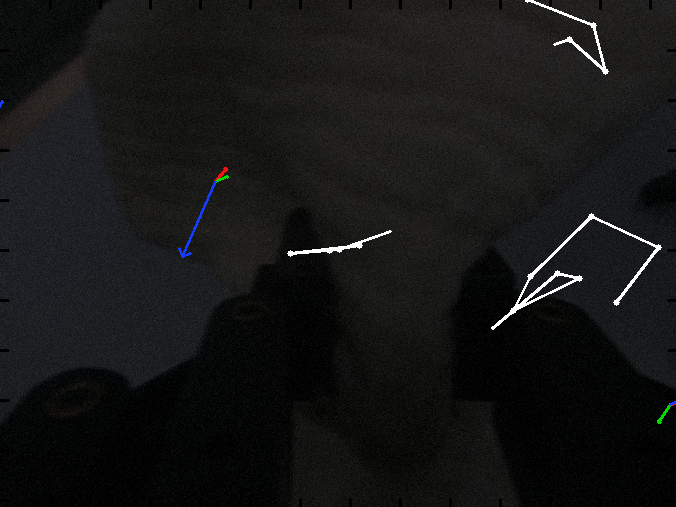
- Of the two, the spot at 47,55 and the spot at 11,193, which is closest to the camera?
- The spot at 11,193 sits closer.
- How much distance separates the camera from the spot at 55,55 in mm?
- Somewhere near 1168 mm.
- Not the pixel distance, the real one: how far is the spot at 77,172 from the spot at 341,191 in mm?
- It's about 276 mm.
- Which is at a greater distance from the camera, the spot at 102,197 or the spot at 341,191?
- The spot at 102,197 lies farther out.
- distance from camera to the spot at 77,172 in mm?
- 300 mm or so.
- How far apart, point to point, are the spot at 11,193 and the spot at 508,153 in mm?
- I get 324 mm.
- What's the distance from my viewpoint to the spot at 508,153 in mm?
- The camera is 77 mm from the spot at 508,153.
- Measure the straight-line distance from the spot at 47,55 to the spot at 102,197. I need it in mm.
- ~1152 mm
